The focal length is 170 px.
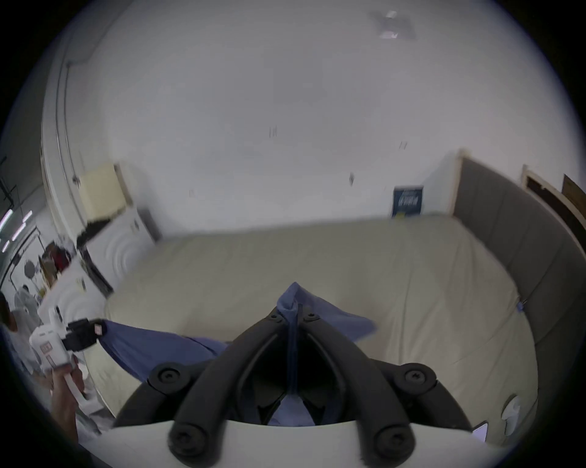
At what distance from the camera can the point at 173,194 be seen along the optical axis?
36.68 inches

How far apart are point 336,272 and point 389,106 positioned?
799mm

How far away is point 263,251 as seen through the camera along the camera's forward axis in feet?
2.572

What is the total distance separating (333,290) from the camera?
520 mm

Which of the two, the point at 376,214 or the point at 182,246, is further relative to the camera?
the point at 182,246

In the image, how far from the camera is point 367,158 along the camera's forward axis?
2.462 feet

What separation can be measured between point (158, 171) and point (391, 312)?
1.370 meters

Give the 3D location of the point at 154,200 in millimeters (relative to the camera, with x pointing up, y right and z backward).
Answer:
(243, -991, -965)

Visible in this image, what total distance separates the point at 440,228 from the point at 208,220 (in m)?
1.271

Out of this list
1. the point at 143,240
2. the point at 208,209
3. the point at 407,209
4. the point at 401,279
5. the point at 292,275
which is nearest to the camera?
the point at 401,279

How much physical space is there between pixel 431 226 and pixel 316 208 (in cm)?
59.5

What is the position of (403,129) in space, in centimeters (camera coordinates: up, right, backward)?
(51.9, 54.3, -63.6)

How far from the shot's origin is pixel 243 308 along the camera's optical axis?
0.531 meters

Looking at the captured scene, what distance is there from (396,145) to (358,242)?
20.98 inches

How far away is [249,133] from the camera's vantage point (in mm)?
727

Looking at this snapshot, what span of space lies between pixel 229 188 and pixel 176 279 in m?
0.562

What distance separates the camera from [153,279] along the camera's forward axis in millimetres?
759

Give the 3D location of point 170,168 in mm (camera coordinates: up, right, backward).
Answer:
(398, -745, -835)

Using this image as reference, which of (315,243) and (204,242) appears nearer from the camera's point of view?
(315,243)

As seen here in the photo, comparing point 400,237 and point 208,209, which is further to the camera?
point 208,209

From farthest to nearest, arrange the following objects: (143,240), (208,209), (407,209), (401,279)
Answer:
(143,240) → (208,209) → (407,209) → (401,279)

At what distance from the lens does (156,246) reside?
114.9 centimetres

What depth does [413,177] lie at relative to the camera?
2.500 feet
